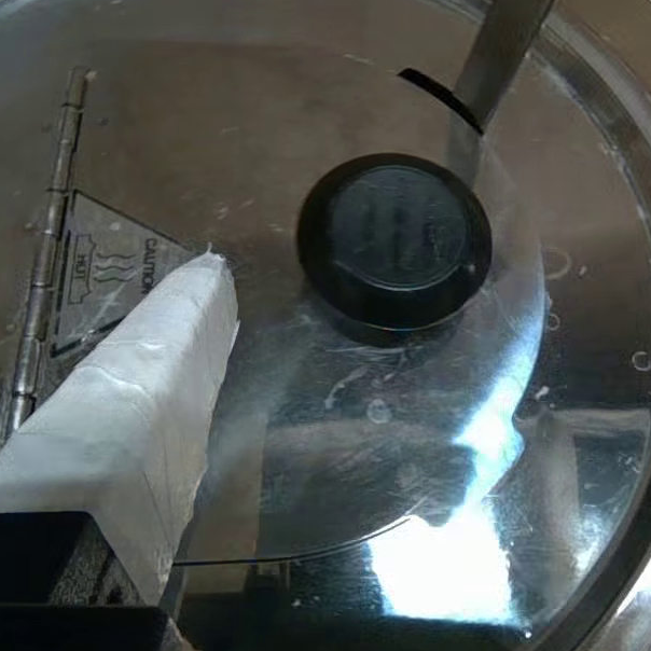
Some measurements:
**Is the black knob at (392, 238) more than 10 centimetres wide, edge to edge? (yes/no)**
no

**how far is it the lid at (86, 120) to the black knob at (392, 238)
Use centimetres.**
9.7 centimetres

